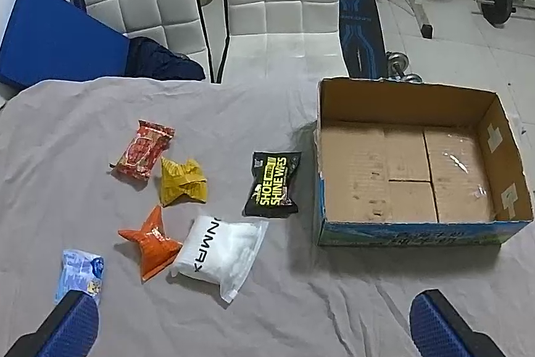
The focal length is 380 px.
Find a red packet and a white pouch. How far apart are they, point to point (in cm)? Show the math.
Red packet: pixel (144, 152), depth ≈ 65.8 cm
White pouch: pixel (221, 256), depth ≈ 53.2 cm
Offset in the image plane ≈ 21.7 cm
Depth offset = 65.8 − 53.2 = 12.6 cm
Straight-line distance = √(offset in the image plane² + depth offset²) = √(21.7² + 12.6²) = 25.1 cm
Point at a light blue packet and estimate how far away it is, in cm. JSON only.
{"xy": [79, 276], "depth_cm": 54.1}
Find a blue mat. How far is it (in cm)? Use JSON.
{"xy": [53, 46], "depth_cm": 87.1}
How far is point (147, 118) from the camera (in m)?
0.722
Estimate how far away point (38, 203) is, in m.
0.633
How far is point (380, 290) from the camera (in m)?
0.532
